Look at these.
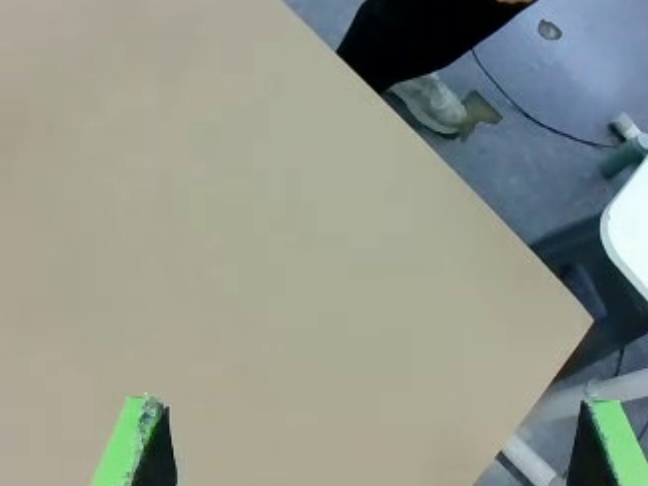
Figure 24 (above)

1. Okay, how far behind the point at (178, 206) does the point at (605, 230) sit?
141 millimetres
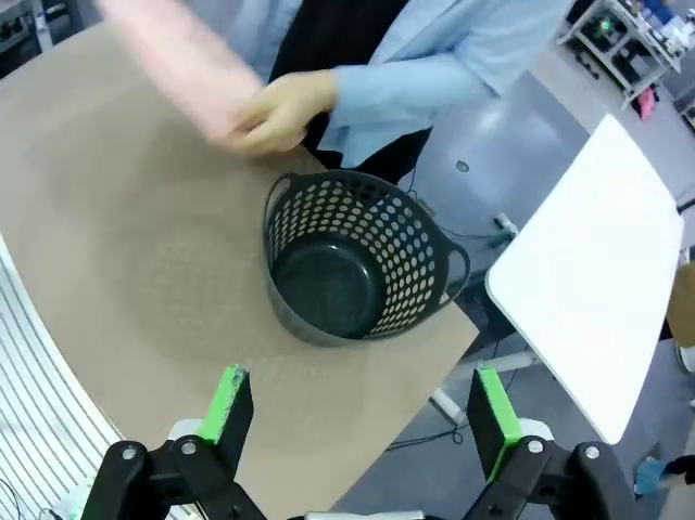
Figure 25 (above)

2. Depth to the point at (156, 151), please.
677 millimetres
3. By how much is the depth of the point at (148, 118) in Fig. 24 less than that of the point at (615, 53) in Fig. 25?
2585 millimetres
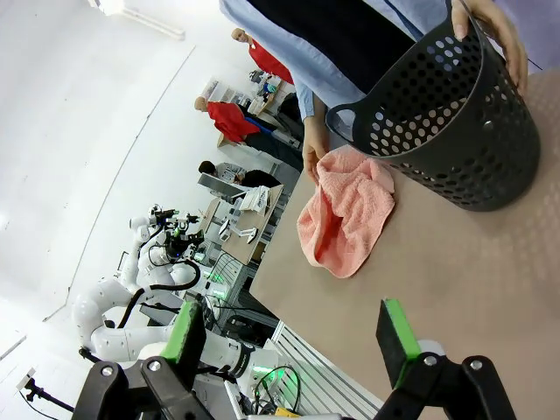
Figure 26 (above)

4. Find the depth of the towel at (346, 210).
729 millimetres
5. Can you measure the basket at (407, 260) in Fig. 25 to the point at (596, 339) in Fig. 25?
614 millimetres
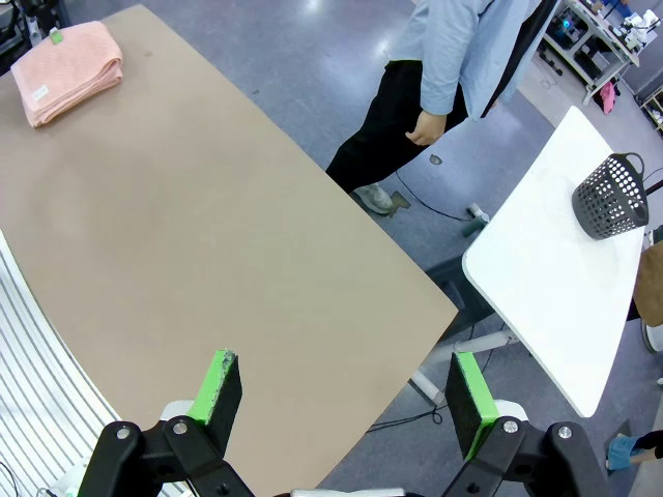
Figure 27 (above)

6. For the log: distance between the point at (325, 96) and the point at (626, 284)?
1769 millimetres
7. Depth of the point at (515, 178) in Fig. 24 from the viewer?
1826 millimetres
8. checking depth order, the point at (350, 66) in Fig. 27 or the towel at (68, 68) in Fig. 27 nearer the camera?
The towel at (68, 68) in Fig. 27
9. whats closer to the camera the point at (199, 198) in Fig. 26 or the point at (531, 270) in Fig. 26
The point at (531, 270) in Fig. 26
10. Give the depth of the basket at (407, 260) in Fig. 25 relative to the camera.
620 millimetres
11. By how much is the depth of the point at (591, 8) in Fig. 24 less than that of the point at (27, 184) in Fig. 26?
689 millimetres
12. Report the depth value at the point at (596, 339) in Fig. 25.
849 millimetres
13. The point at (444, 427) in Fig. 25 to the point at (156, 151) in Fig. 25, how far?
1528 millimetres
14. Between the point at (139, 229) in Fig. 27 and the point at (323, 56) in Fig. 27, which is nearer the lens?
The point at (139, 229) in Fig. 27
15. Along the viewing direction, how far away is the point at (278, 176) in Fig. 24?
697 millimetres
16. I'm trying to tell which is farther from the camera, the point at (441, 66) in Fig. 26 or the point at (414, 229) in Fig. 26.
The point at (414, 229) in Fig. 26
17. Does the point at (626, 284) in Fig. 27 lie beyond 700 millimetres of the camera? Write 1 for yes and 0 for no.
1
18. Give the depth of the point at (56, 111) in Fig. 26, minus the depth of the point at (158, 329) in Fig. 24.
2289 millimetres
